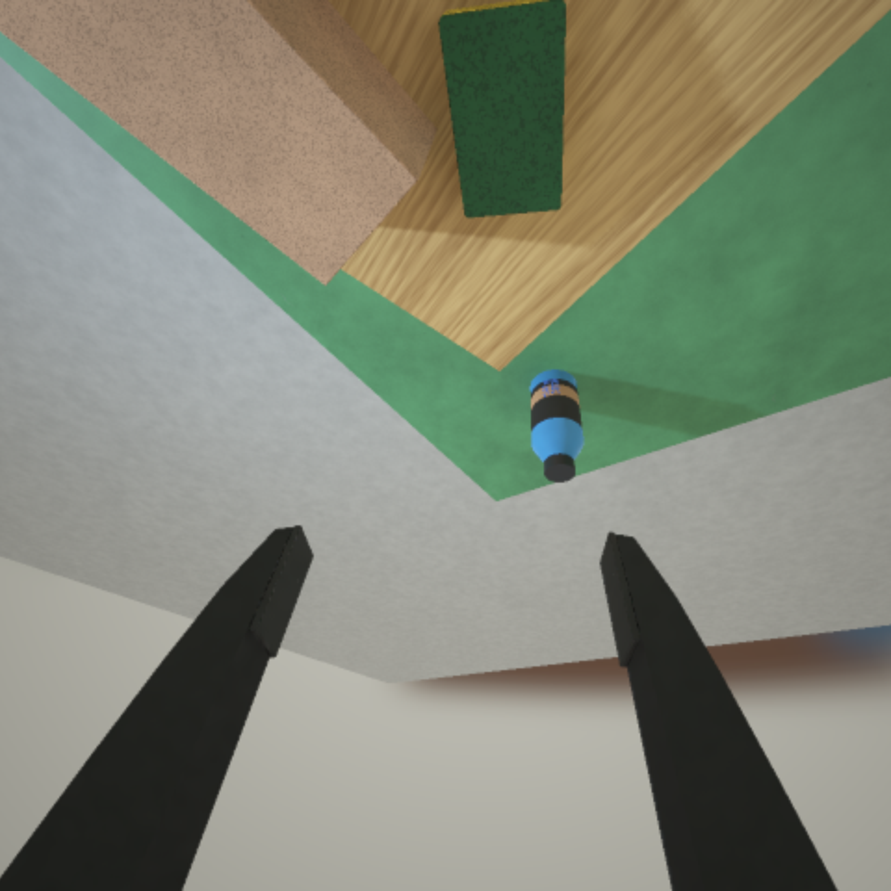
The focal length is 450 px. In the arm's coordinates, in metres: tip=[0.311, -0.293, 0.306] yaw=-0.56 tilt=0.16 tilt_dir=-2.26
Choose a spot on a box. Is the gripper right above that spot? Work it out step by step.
Box: pixel (244, 106)
Where the gripper would land: (492, 164)
Error right in the picture ≈ -0.130 m
Error up in the picture ≈ 0.047 m
Picture right, in the arm's axes = (cos(yaw), sin(yaw)) = (cos(-0.56), sin(-0.56)) = (0.847, -0.531)
Picture up, in the arm's axes = (-sin(yaw), cos(yaw)) = (0.531, 0.847)
Move = error right × picture right + error up × picture up = -0.130 × (0.847, -0.531) + 0.047 × (0.531, 0.847) = (-0.085, 0.109) m
New position = tip + move = (0.311, -0.293) + (-0.085, 0.109) = (0.226, -0.184) m
Distance to move = √((-0.085)² + 0.109²) = 0.138 m
Lined up (within 0.02 m)? 0.138 ≥ 0.02, so no
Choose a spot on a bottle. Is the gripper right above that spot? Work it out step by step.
Bottle: pixel (555, 424)
Where the gripper would land: (492, 164)
Error right in the picture ≈ 0.066 m
Error up in the picture ≈ -0.207 m
Picture right, in the arm's axes = (cos(yaw), sin(yaw)) = (cos(-0.56), sin(-0.56)) = (0.847, -0.531)
Picture up, in the arm's axes = (-sin(yaw), cos(yaw)) = (0.531, 0.847)
Move = error right × picture right + error up × picture up = 0.066 × (0.847, -0.531) + (-0.207) × (0.531, 0.847) = (-0.054, -0.210) m
New position = tip + move = (0.311, -0.293) + (-0.054, -0.210) = (0.257, -0.503) m
Distance to move = √((-0.054)² + (-0.210)²) = 0.217 m
Lined up (within 0.02 m)? 0.217 ≥ 0.02, so no
